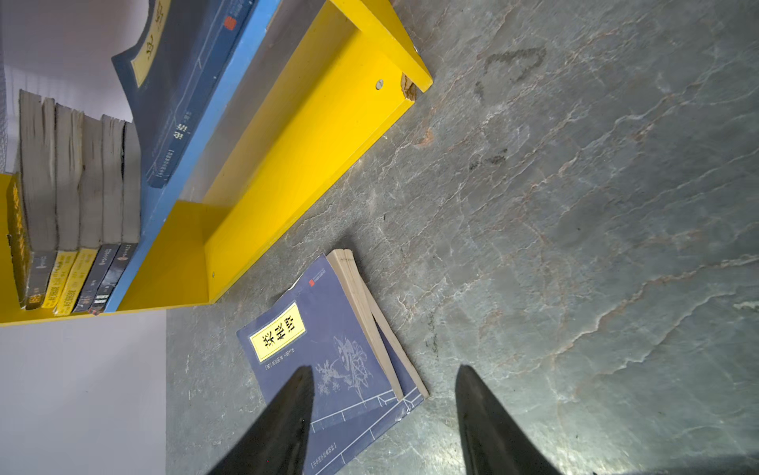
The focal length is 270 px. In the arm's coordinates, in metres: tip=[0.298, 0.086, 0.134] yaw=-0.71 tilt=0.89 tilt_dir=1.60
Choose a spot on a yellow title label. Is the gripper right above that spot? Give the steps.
Yellow title label: at (85, 256)
Where the gripper would land: (491, 325)
Offset right in the image ≈ -0.310 m
Offset up in the image ≈ 0.050 m
Image right, in the arm's axes = (cos(yaw), sin(yaw)) = (cos(-0.71), sin(-0.71)) = (0.758, -0.652)
Image up, in the arm's axes = (-sin(yaw), cos(yaw)) = (0.652, 0.758)
Move = offset right × image right + offset up × image up = -0.310 × (0.758, -0.652) + 0.050 × (0.652, 0.758) = (-0.202, 0.240) m
Goal = tip + move = (0.298, 0.086) + (-0.202, 0.240) = (0.096, 0.326) m
Length of the move = √((-0.202)² + 0.240²) = 0.314 m
Lined up (within 0.02 m)? 0.314 ≥ 0.02, so no
